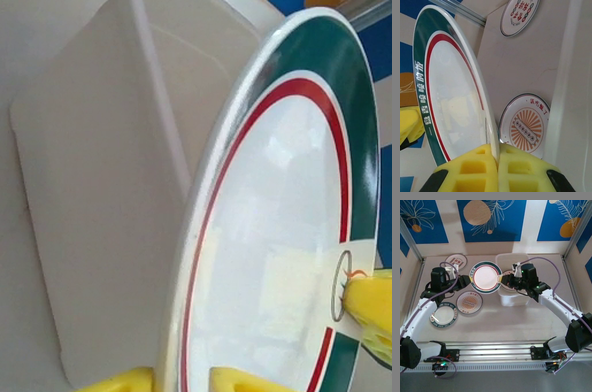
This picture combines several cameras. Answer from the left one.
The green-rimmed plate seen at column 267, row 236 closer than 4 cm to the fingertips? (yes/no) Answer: No
